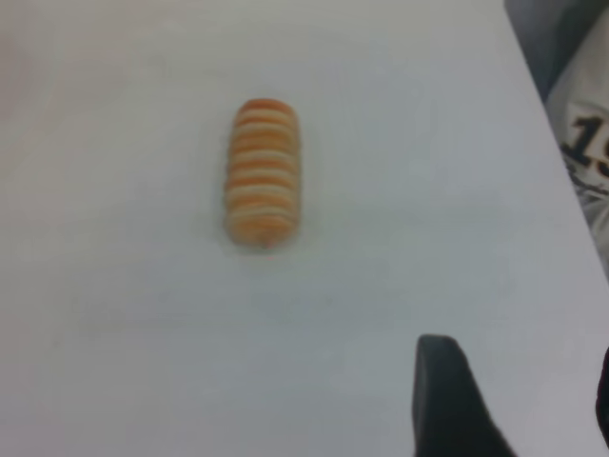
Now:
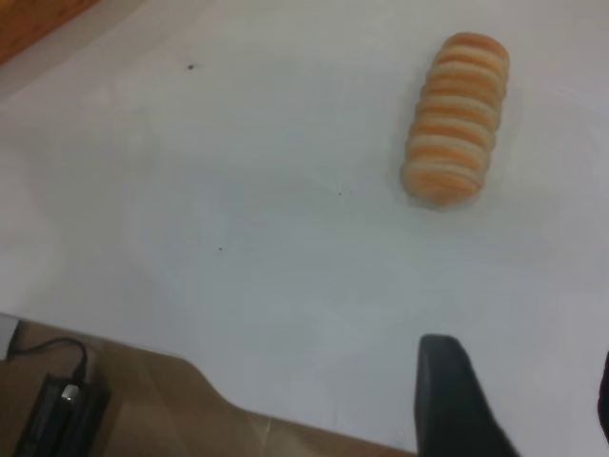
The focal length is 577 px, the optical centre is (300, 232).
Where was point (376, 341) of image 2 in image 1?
[234, 385]
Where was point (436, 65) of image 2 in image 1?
[235, 128]
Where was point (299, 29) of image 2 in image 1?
[105, 121]
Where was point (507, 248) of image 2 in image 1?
[333, 271]
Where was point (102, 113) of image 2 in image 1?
out of view
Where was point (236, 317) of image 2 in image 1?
[86, 402]
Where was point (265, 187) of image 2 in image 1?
[96, 267]
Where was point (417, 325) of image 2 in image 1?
[269, 359]
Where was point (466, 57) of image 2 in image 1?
[259, 118]
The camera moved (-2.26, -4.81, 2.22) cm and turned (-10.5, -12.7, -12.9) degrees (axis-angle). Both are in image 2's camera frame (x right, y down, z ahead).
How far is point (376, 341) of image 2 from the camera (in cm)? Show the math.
Match in image 1: (234, 385)
Lens distortion: small
Without the rotation = (234, 385) rotated by (10.5, 12.7, 12.9) degrees = (342, 272)
Parallax in y = 272 - 341 = -69 px
Pixels from centre = 272 - 232 = 40 px
Depth = (focal length * move down - pixels from centre * move ahead) / parallax = (577 * (-4.81) - 40 * 2.22) / (-69) = (-2775.37 - 88.8) / (-69) = -2864.17 / (-69) = 41.5 cm
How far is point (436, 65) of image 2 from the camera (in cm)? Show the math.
Match in image 1: (235, 128)
Lens distortion: small
Without the rotation = (235, 128) rotated by (10.5, 12.7, 12.9) degrees = (401, 16)
Parallax in y = 16 - 65 = -49 px
Pixels from centre = 16 - 232 = -216 px
Depth = (focal length * move down - pixels from centre * move ahead) / parallax = (577 * (-4.81) - (-216) * 2.22) / (-49) = (-2775.37 - (-479.52)) / (-49) = -2295.85 / (-49) = 46.9 cm
